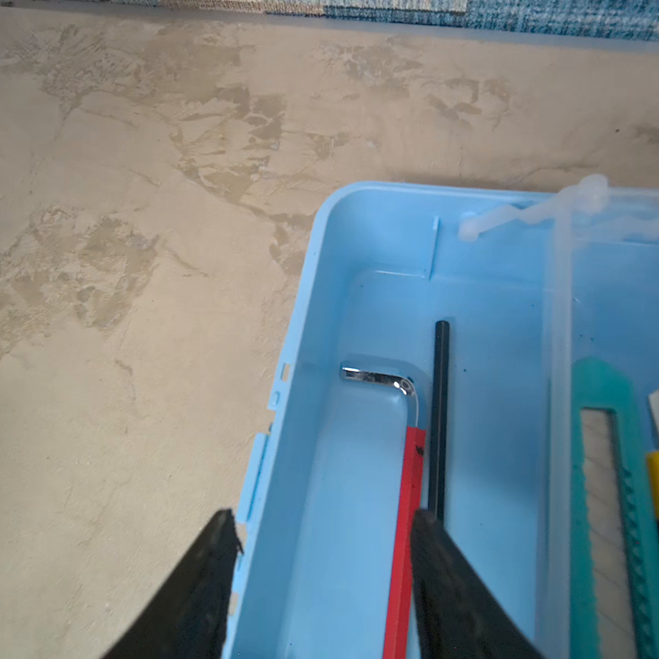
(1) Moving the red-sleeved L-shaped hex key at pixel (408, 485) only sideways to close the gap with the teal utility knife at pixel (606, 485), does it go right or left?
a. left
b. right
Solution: b
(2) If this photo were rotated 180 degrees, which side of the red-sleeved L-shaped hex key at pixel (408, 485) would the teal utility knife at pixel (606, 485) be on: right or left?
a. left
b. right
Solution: a
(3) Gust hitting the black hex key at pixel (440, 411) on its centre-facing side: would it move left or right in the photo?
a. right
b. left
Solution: a
